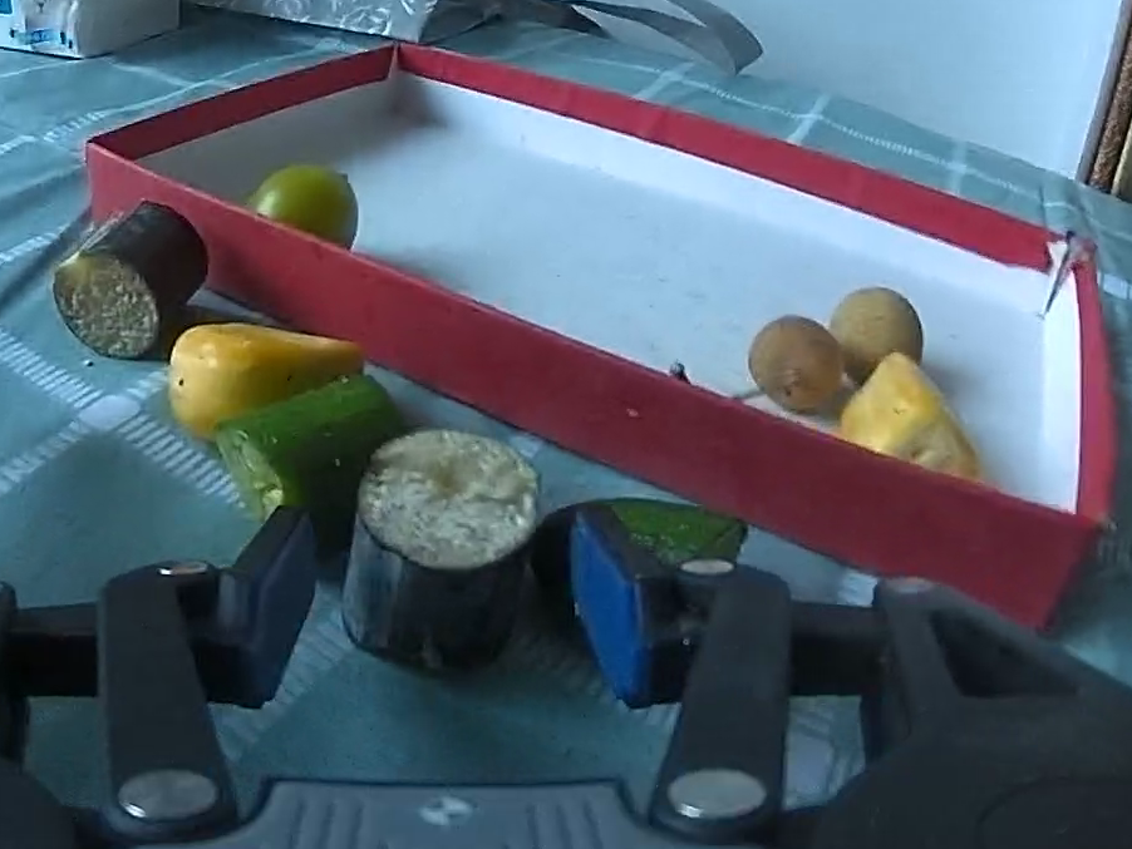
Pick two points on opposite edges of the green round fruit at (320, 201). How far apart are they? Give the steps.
Physical size ~ 3.1 cm
Endpoints: (264, 180), (358, 216)
Size in pixels = sqrt((358 - 264)**2 + (216 - 180)**2) = 101 px
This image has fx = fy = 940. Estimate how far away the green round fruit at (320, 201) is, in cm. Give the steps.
Distance = focal length * physical size / size in pixels = 940 * 3.1 / 101 = 28.9 cm
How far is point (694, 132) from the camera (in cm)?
37.6
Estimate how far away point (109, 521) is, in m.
0.197
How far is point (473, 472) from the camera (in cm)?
17.8
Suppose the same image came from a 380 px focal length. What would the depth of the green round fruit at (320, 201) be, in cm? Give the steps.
Distance = focal length * physical size / size in pixels = 380 * 3.1 / 101 = 11.7 cm
